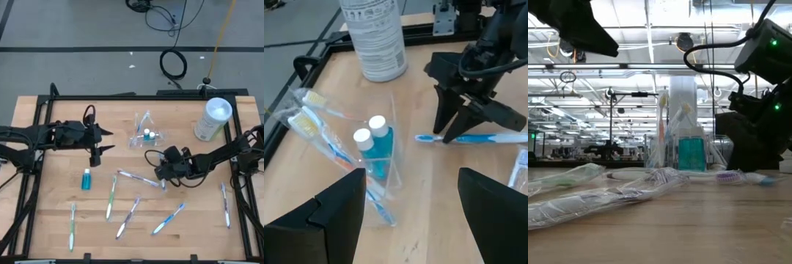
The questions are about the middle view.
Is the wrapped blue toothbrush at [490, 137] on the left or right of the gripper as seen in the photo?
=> Right
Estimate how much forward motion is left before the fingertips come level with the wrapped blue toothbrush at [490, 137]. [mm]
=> 246 mm
